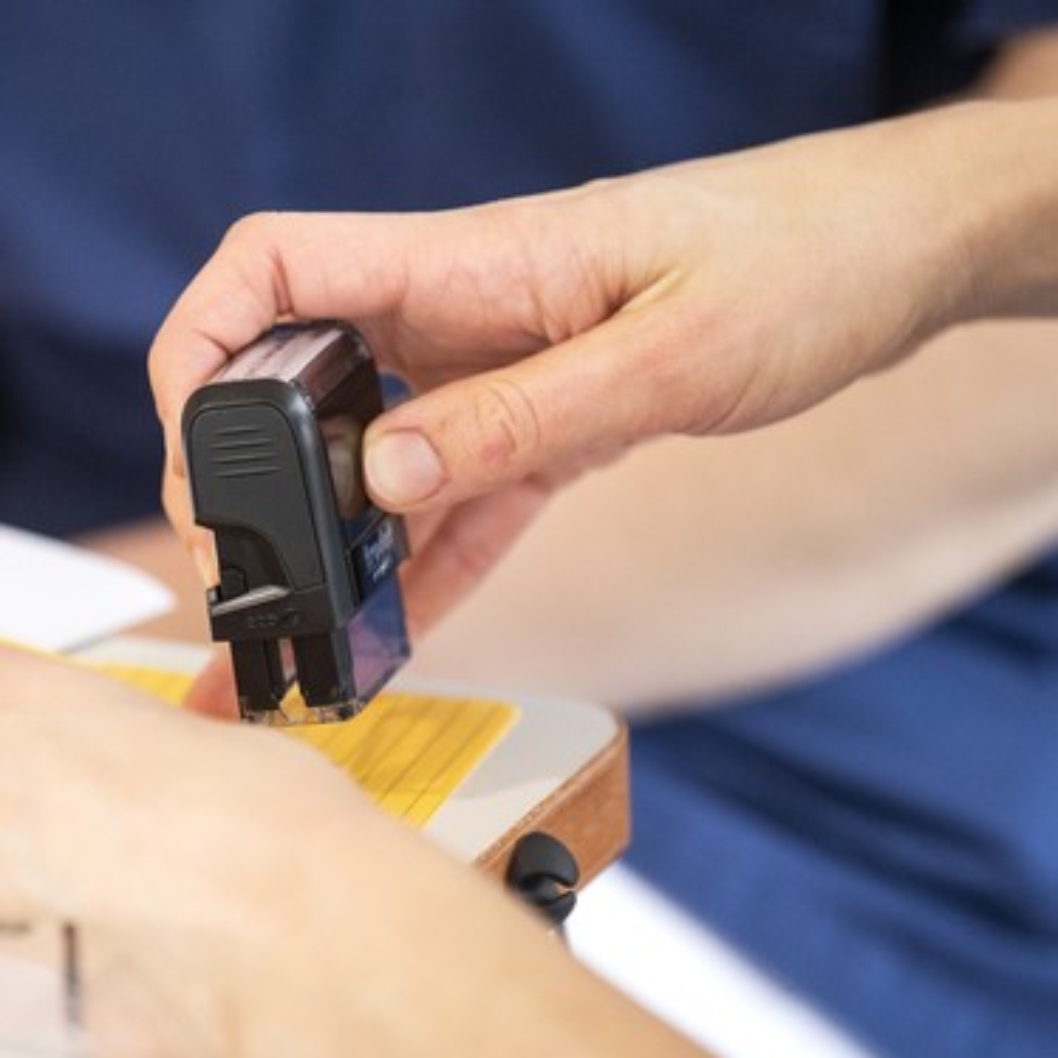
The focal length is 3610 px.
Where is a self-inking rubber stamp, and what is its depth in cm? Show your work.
Position in the image: (298, 524)
Endpoints: (278, 329), (318, 719)
Size in the image = √((318 - 278)² + (719 - 329)²) = 392 px
Physical size ≈ 7.7 cm
Distance = focal length × physical size / size in the image = 3610 × 7.7 / 392 = 70.9 cm
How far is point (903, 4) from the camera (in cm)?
95.8
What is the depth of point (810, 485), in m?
0.95
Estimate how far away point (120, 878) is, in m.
0.64
